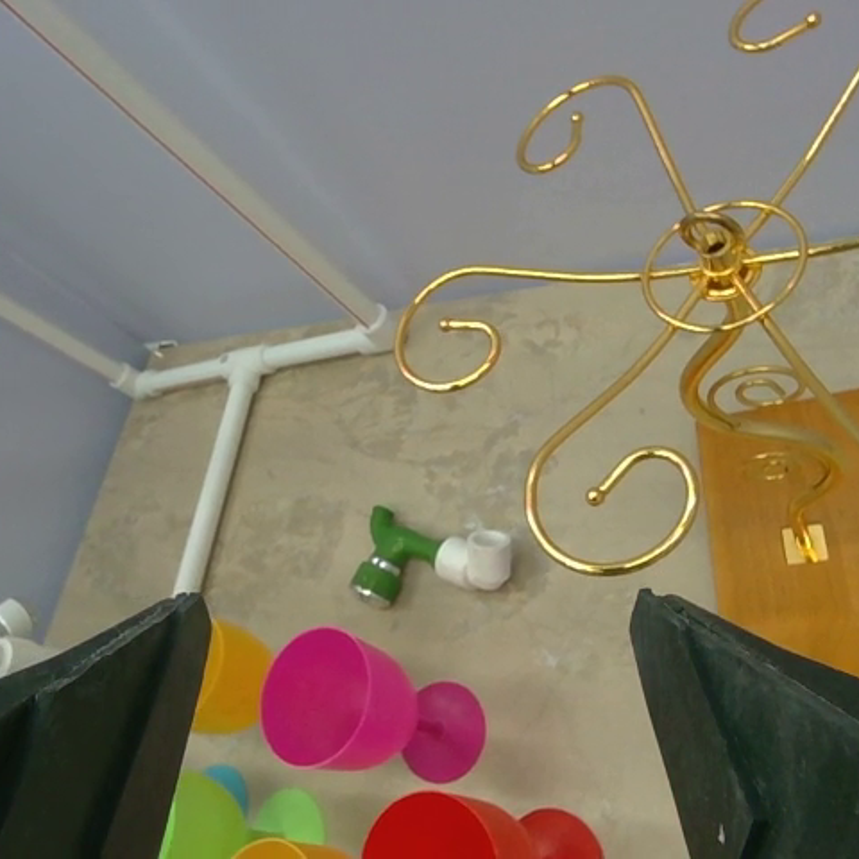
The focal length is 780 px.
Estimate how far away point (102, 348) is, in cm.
97.4
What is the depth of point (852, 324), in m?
0.574
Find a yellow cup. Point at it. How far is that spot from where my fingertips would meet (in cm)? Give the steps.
Where the fingertips would meet: at (421, 578), depth ≈ 14.8 cm
Yellow cup: at (240, 657), depth ≈ 54.4 cm
Forward = object depth − fingertip depth = 54.4 − 14.8 = 39.6 cm
Right of the fingertips ≈ -13.2 cm
Down from the fingertips ≈ 12.6 cm
Total distance = √(forward² + right² + down²) = √(39.6² + (-13.2)² + 12.6²) = 43.6 cm
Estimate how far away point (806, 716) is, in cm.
8.1
